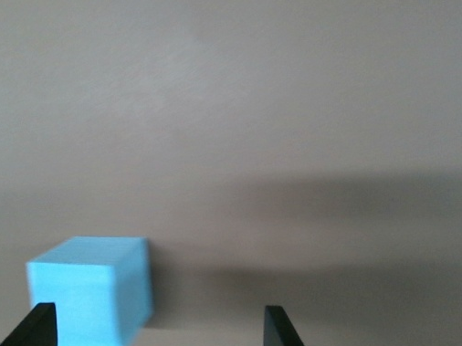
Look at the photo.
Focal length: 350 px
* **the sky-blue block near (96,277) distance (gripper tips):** 6 centimeters
